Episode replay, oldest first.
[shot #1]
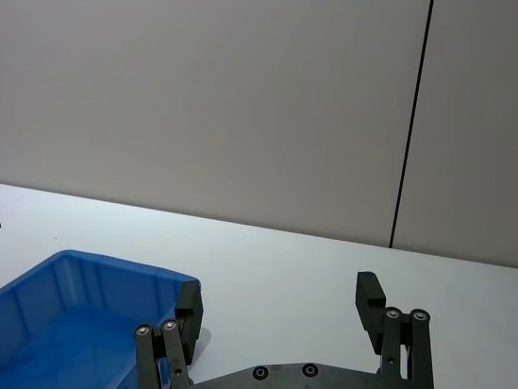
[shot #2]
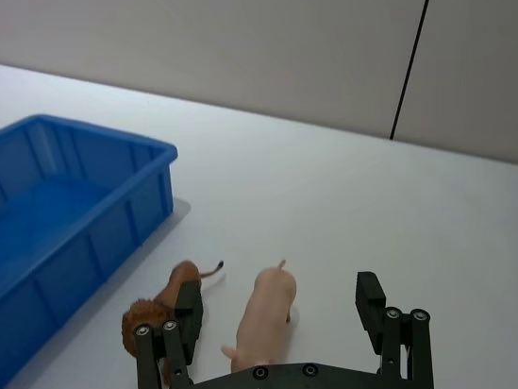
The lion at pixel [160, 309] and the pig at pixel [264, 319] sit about 6.4 centimetres from each other.
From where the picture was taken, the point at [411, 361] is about 13.4 centimetres away.
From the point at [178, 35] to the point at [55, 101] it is 22.2 centimetres.
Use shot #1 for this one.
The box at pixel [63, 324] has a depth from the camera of 40.8 centimetres.
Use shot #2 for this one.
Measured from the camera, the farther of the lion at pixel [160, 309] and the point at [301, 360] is the point at [301, 360].
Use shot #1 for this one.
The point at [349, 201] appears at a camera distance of 56.1 centimetres.
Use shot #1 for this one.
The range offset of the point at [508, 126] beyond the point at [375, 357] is 7.9 centimetres.
